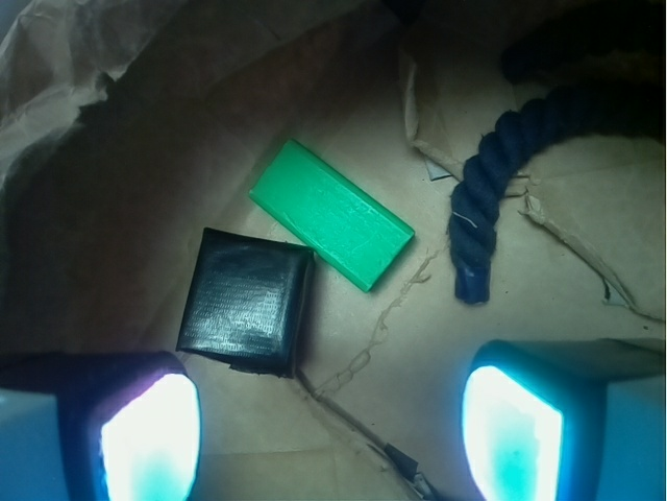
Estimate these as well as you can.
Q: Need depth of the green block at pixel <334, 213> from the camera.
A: Roughly 129 millimeters.
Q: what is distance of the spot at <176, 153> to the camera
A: Roughly 129 millimeters.
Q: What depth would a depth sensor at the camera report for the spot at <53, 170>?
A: Roughly 85 millimeters.
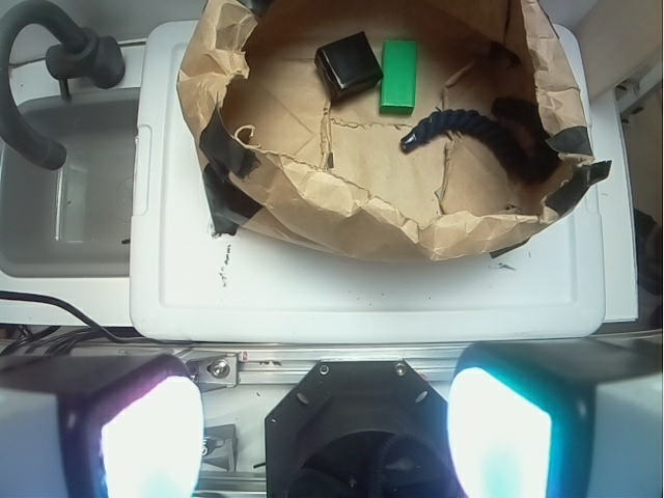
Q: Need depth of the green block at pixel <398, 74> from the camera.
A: Roughly 289 millimeters.
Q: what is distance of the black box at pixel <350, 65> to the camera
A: Roughly 278 millimeters.
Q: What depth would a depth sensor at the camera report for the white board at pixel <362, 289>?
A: Roughly 287 millimeters.
